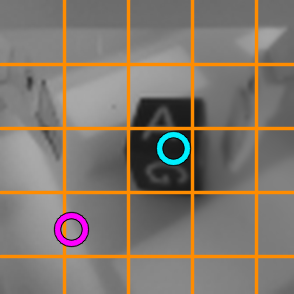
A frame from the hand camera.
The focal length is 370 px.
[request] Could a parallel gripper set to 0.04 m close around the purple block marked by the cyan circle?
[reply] Yes.
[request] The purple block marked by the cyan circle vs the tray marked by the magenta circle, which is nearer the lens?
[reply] purple block
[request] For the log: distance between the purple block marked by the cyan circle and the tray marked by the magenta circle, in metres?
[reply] 0.060
